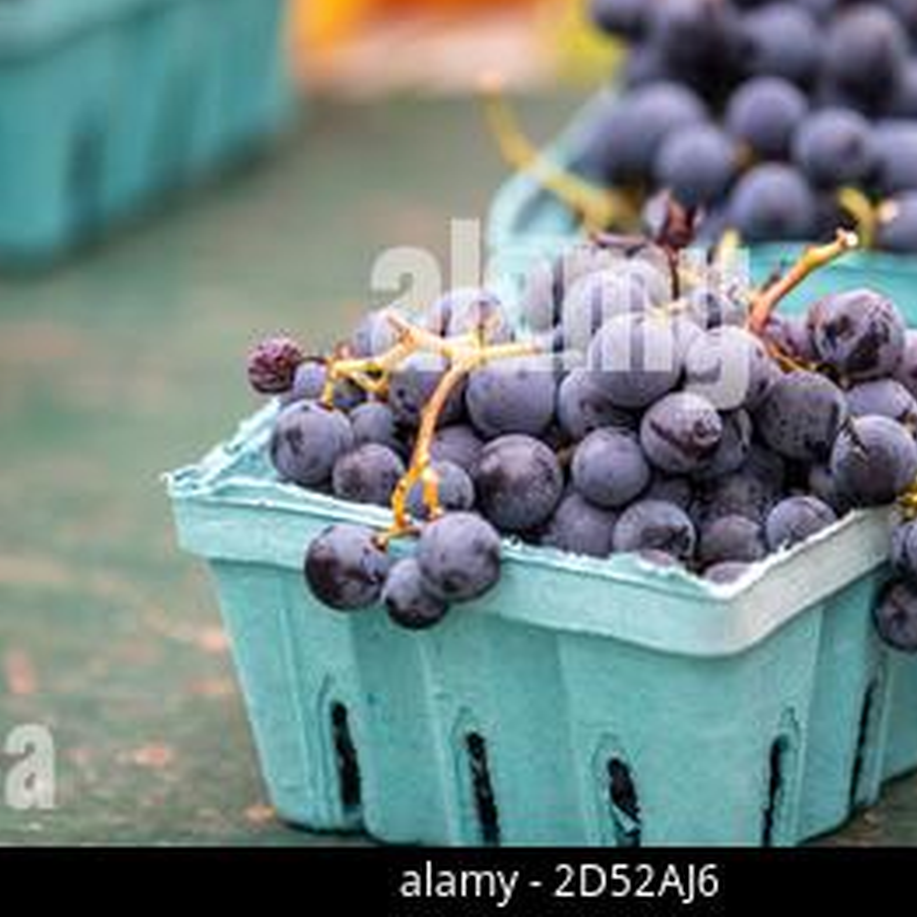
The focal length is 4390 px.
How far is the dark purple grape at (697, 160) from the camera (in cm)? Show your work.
Opposite edges: (722, 129), (678, 197)
True size ≈ 2.1 cm
Size in the image = √((722 - 678)² + (197 - 129)²) = 81 px
Distance from the camera = focal length × true size / size in the image = 4390 × 2.1 / 81 = 113.8 cm
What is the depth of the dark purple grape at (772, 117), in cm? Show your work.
Opposite edges: (785, 79), (750, 150)
True size ≈ 2.1 cm
Size in the image = √((785 - 750)² + (150 - 79)²) = 79 px
Distance from the camera = focal length × true size / size in the image = 4390 × 2.1 / 79 = 116.7 cm
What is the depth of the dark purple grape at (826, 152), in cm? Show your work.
Opposite edges: (790, 149), (872, 149)
True size ≈ 2.1 cm
Size in the image = 872 - 790 = 82 px
Distance from the camera = focal length × true size / size in the image = 4390 × 2.1 / 82 = 112.4 cm
